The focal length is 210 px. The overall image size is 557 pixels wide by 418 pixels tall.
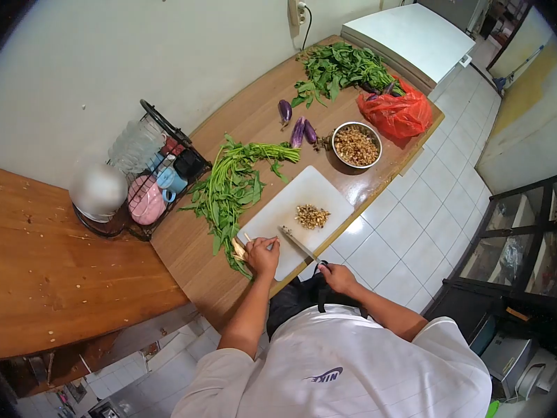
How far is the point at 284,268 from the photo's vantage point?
2.325ft

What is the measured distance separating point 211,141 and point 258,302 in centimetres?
65.1

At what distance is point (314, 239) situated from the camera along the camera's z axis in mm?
716

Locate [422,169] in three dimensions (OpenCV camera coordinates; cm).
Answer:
(113.9, -33.1, 139.5)

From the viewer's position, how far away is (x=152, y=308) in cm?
53.7

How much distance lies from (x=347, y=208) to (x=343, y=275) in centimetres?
24.5

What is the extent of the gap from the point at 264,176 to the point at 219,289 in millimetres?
449

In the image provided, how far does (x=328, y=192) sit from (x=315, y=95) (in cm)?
42.9

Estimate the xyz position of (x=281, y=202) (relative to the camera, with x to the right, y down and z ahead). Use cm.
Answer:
(1.0, -2.2, 74.7)

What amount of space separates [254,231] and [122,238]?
20.56 inches

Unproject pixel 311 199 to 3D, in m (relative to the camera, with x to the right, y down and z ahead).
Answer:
(0.115, -0.034, 0.737)

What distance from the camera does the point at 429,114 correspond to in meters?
0.615

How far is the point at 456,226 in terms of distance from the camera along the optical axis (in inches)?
50.56

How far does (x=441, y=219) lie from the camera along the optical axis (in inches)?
52.25

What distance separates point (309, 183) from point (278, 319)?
0.476 metres

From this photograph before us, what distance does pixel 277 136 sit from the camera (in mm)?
801

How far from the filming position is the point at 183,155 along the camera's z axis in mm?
689

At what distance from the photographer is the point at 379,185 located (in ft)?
2.368
